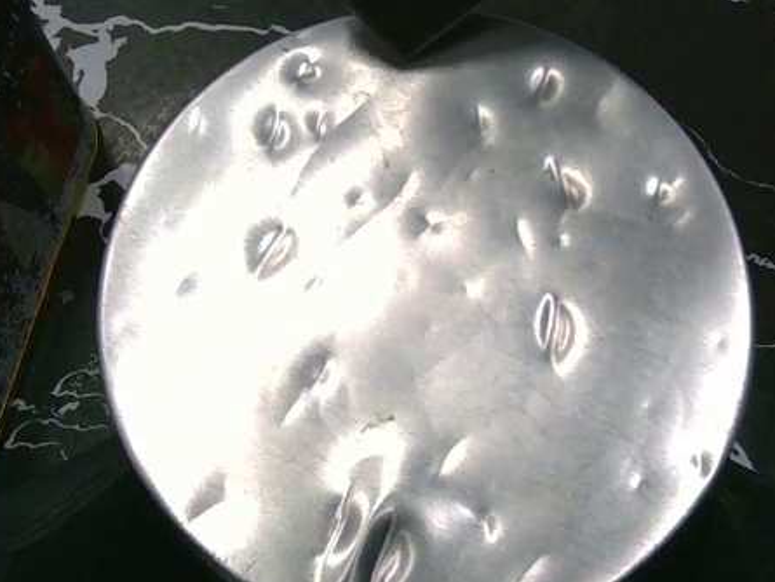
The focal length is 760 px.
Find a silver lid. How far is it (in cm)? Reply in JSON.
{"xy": [425, 307], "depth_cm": 9.0}
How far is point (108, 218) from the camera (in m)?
0.162
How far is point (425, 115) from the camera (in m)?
0.096
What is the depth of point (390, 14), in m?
0.088
